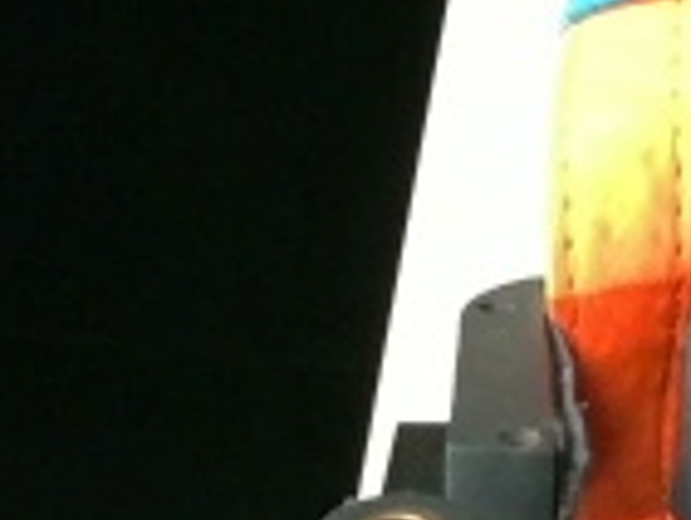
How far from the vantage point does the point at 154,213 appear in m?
1.138

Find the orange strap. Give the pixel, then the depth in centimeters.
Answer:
(629, 375), 10.5 centimeters

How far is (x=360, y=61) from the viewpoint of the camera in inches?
47.81

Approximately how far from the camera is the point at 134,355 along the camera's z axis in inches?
45.35

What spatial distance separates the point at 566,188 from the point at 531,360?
1.9cm

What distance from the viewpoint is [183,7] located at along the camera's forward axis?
3.659ft

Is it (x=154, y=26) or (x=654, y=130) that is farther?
(x=154, y=26)

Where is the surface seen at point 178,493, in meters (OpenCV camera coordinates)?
(-0.177, 0.256, 1.198)

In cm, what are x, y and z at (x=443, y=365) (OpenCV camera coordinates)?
(5.2, 5.5, 55.1)

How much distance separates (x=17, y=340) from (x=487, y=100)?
0.695 m

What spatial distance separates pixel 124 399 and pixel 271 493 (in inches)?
8.25

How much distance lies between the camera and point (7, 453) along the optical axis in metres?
1.112

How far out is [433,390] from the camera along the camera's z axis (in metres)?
0.555

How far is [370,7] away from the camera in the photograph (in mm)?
1209

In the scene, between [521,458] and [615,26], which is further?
[615,26]

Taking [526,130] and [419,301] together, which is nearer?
[526,130]

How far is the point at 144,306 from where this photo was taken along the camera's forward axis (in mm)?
1149

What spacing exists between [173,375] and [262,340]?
10.3cm
